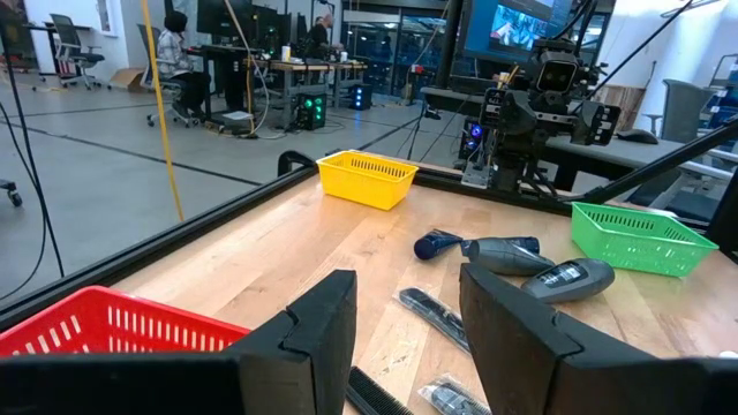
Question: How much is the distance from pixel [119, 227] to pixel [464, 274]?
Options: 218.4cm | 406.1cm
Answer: 218.4cm

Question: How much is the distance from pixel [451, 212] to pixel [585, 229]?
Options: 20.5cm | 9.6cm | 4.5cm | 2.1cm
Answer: 20.5cm

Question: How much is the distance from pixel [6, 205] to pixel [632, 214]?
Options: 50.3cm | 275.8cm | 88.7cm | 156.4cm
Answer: 275.8cm

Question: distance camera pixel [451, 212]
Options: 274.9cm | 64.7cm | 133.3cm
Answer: 64.7cm

